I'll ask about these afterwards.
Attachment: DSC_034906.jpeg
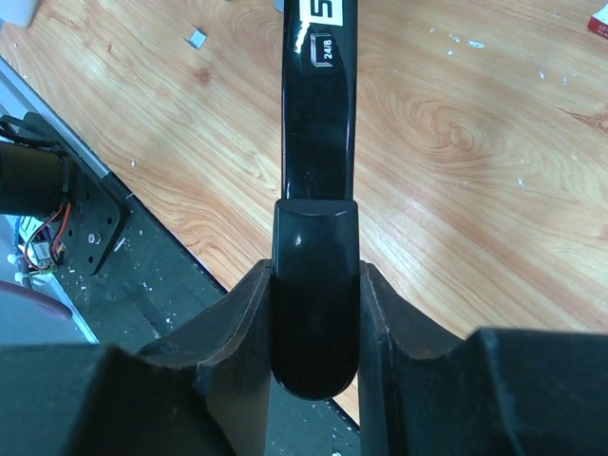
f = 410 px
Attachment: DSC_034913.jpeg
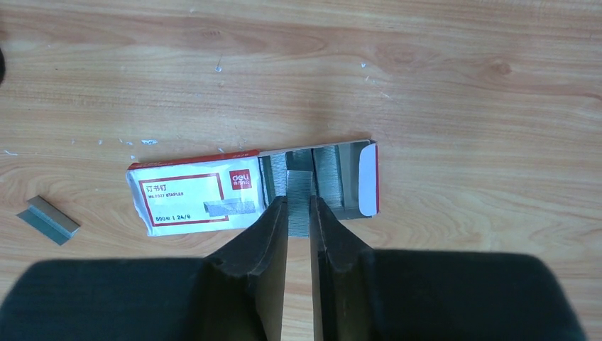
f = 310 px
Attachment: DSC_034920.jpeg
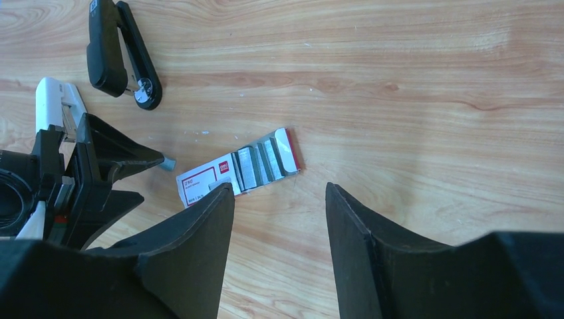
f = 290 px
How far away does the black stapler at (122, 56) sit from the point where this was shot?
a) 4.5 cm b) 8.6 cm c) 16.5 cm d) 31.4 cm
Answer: d
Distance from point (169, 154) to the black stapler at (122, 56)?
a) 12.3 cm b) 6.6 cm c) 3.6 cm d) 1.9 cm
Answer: a
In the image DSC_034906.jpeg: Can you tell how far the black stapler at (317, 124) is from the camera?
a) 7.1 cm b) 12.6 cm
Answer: b
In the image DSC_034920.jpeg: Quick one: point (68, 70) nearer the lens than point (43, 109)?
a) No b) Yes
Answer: a
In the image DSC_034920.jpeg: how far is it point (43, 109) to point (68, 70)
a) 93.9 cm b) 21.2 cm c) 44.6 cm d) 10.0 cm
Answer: d
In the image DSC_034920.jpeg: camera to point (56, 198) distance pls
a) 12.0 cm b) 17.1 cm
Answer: b
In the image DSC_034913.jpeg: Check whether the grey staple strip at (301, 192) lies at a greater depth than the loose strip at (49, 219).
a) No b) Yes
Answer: a
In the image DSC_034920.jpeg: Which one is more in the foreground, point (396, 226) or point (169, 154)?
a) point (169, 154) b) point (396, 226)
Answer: b
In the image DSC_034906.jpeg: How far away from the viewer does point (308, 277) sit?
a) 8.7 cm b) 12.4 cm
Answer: b
